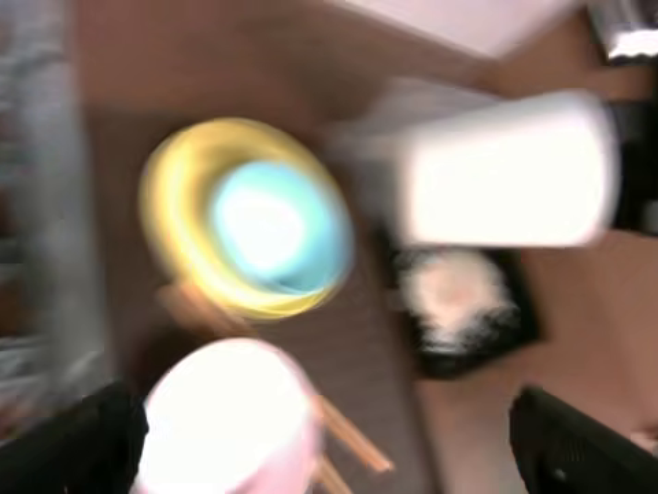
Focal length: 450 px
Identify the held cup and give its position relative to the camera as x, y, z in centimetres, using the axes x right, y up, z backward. (7.8, 3.2, -19.1)
